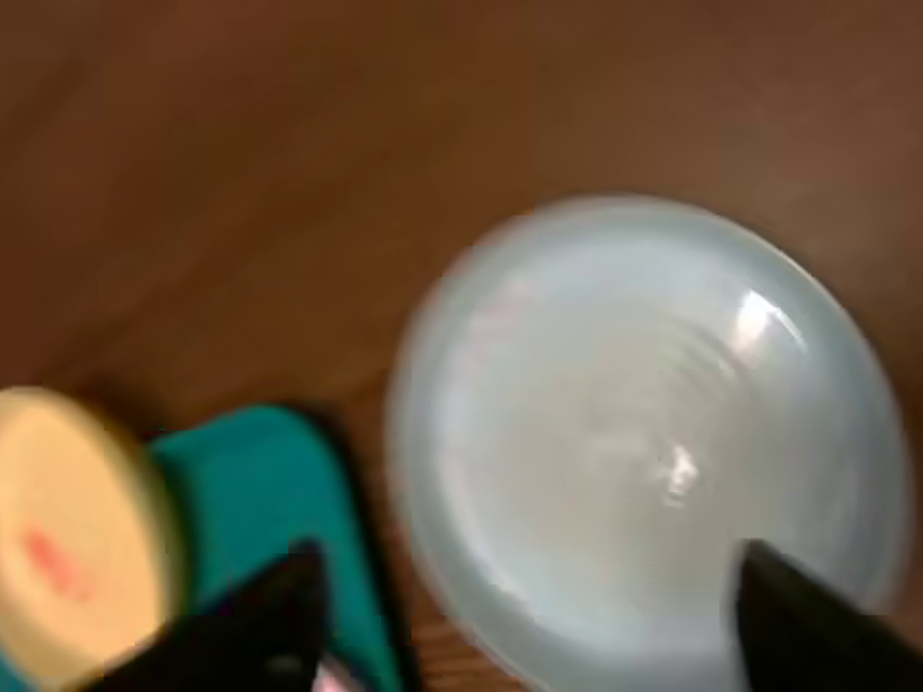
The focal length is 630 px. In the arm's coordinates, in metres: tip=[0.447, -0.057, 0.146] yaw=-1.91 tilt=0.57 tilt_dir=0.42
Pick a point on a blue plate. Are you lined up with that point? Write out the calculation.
Blue plate: pixel (650, 433)
Going straight down, the gripper lands at: (694, 427)
Gap right in the picture ~ -0.017 m
Gap up in the picture ~ -0.003 m
Picture right, in the arm's axes = (cos(yaw), sin(yaw)) = (cos(-1.91), sin(-1.91)) = (-0.333, -0.943)
Picture up, in the arm's axes = (-sin(yaw), cos(yaw)) = (0.943, -0.333)
Move = gap right * picture right + gap up * picture up = -0.017 * (-0.333, -0.943) + (-0.003) * (0.943, -0.333) = (0.003, 0.017) m
Target = tip + move = (0.447, -0.057) + (0.003, 0.017) = (0.450, -0.040) m
Length of the move = sqrt(0.003**2 + 0.017**2) = 0.017 m
Lined up (within 0.02 m)? 0.017 < 0.02, so yes
